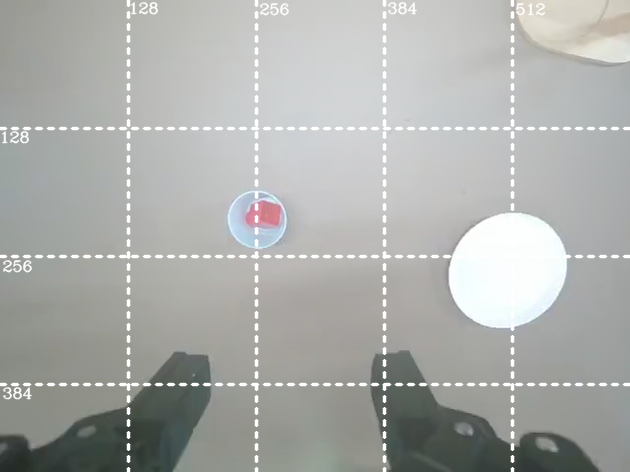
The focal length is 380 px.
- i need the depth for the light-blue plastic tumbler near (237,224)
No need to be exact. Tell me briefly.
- Approximately 53 cm.
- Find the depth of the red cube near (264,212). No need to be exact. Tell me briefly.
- Looks like 54 cm.
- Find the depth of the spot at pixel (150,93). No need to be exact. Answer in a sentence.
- Its depth is about 54 cm.
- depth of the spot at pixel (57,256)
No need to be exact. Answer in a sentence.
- It's 59 cm away.
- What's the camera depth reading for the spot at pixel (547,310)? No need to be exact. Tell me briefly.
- 61 cm or so.
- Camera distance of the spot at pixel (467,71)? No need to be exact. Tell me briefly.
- About 54 cm.
